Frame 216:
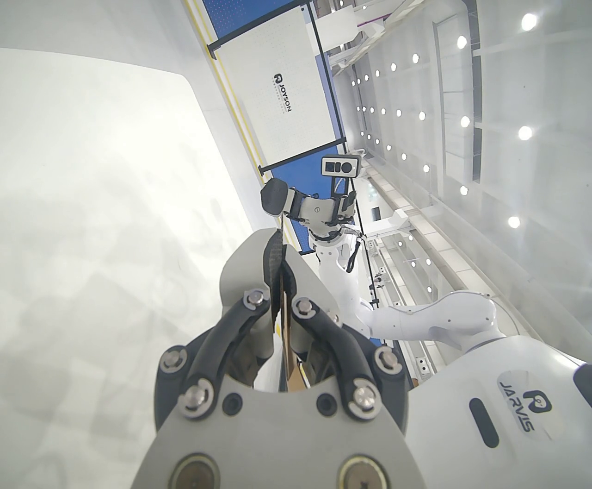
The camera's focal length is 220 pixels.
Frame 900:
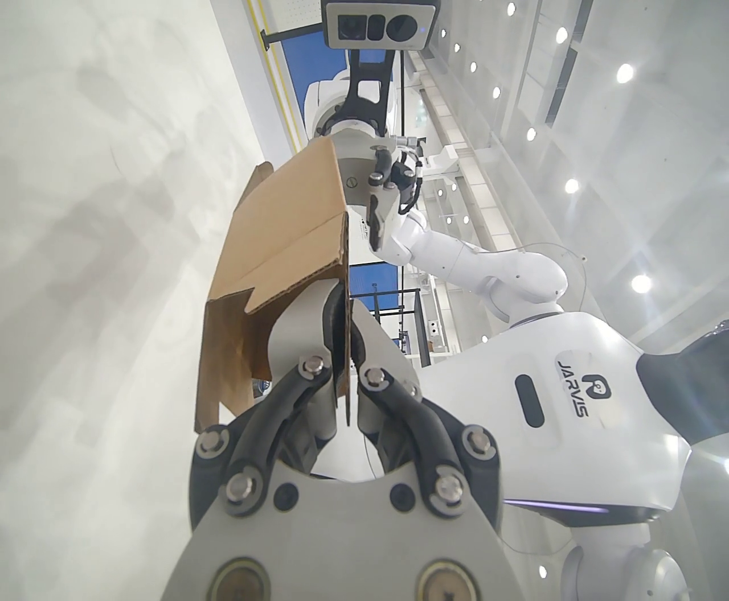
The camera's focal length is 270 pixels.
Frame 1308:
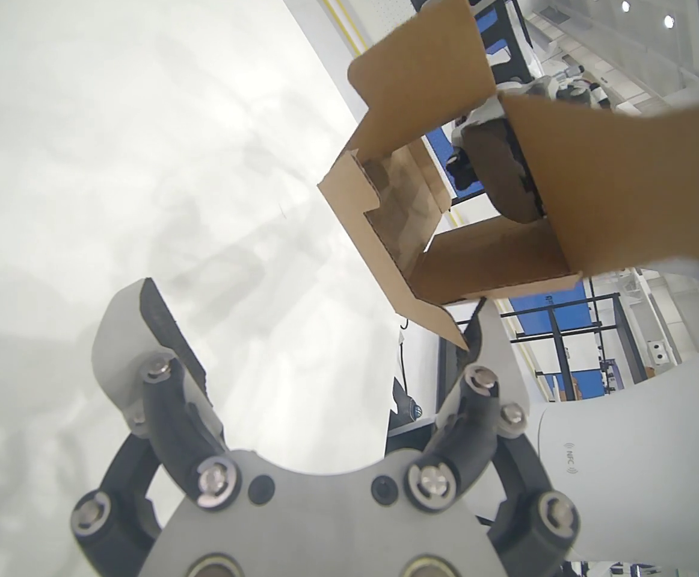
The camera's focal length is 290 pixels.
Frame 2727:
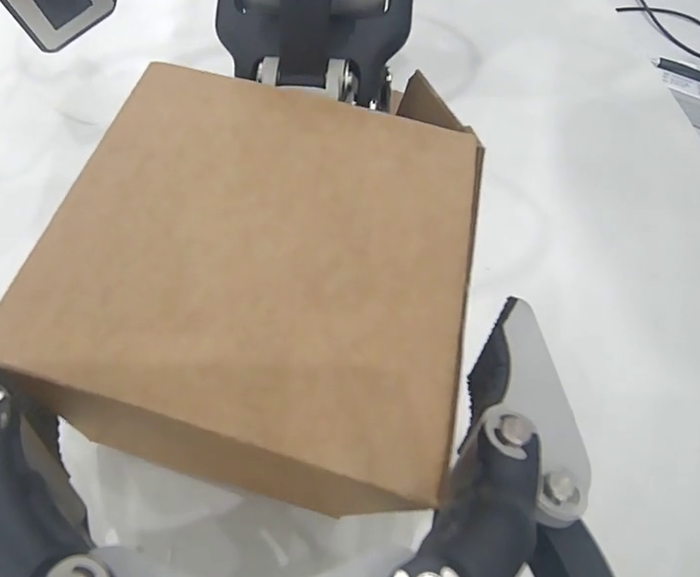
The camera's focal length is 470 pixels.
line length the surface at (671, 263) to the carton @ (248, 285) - 0.20 metres
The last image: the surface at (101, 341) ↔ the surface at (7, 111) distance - 0.19 metres
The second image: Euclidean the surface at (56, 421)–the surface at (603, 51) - 5.36 metres
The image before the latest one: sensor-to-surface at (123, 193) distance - 0.19 metres
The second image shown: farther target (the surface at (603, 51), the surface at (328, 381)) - The surface at (603, 51)
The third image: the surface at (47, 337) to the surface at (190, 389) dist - 0.14 metres
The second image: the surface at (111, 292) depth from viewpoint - 0.20 metres
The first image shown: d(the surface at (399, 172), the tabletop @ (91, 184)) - 7.64 metres
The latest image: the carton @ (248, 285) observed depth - 0.08 metres
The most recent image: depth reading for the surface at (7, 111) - 0.19 metres
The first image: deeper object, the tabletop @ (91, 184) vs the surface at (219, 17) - The surface at (219, 17)
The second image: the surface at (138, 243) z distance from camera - 0.23 metres
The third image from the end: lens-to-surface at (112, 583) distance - 0.16 metres
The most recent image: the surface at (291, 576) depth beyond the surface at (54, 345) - 0.06 metres
